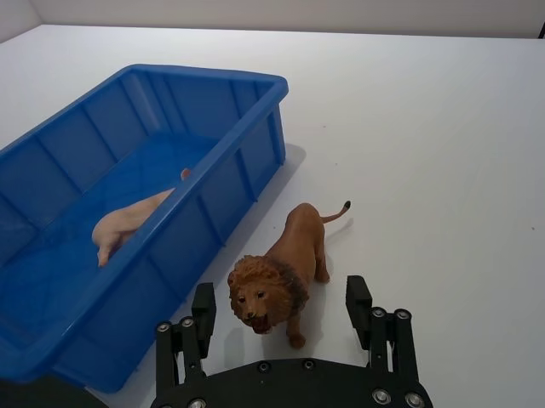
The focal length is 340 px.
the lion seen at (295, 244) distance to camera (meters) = 0.174
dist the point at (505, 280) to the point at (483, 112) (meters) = 0.177
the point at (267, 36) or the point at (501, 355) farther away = point at (267, 36)
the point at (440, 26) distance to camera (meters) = 0.420
